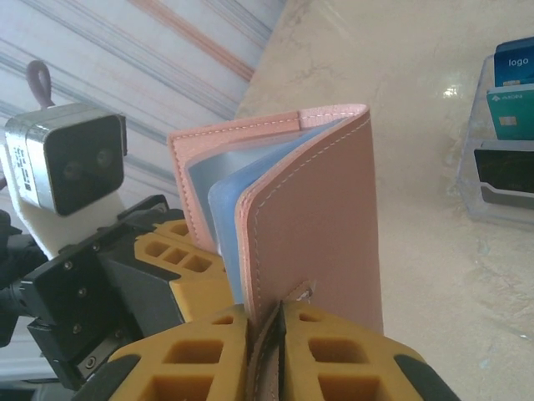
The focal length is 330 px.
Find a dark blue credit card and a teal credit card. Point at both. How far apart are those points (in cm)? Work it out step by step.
Dark blue credit card: pixel (514, 56), depth ≈ 23.6 cm
Teal credit card: pixel (511, 104), depth ≈ 23.7 cm
Difference across the image ≈ 3.4 cm
Depth difference = 23.7 - 23.6 = 0.1 cm
Straight-line distance = sqrt(difference across the image^2 + depth difference^2) = sqrt(3.4^2 + 0.1^2) = 3.4 cm
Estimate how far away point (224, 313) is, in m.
0.08
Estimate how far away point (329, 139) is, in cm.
9.9
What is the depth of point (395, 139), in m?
0.38
